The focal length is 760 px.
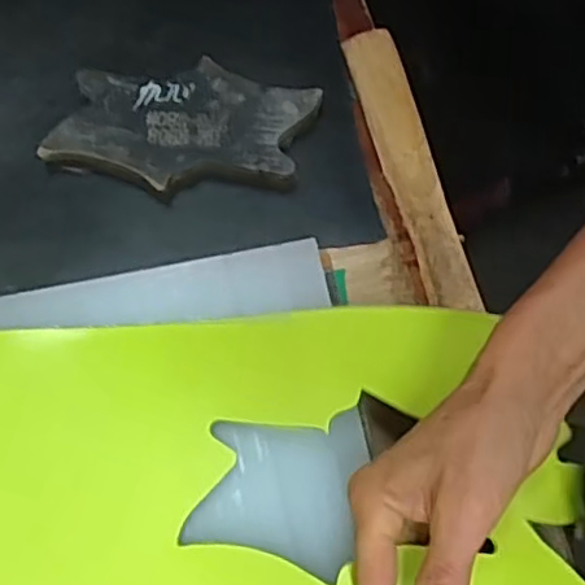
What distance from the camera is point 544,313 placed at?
35.6cm

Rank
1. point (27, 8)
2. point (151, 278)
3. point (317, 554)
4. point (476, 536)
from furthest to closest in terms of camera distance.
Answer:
point (27, 8)
point (151, 278)
point (317, 554)
point (476, 536)

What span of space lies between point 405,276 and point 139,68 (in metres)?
0.26

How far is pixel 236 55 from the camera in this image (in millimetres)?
568

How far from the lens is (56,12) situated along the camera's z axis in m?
0.57

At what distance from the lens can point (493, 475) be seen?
1.077 ft

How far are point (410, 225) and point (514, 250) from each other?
811 mm

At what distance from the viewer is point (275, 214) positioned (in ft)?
1.69

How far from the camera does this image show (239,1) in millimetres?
571

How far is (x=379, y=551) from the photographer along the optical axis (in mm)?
354

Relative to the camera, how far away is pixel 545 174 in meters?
1.19

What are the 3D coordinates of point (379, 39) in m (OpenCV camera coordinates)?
(0.063, -0.184, 0.550)

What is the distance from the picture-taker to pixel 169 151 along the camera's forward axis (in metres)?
0.50

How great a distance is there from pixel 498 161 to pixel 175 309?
81.4 centimetres

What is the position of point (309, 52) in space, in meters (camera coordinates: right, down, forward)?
(0.013, -0.180, 0.566)

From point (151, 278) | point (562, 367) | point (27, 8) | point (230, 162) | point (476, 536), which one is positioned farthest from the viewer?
point (27, 8)

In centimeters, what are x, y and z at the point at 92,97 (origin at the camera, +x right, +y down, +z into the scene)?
(-13.9, -13.5, 52.3)

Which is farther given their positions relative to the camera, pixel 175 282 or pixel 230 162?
pixel 230 162

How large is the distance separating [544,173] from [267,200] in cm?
79.5

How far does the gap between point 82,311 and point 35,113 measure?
0.595 feet

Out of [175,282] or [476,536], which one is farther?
[175,282]

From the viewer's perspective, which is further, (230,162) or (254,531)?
(230,162)

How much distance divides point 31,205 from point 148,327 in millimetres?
148
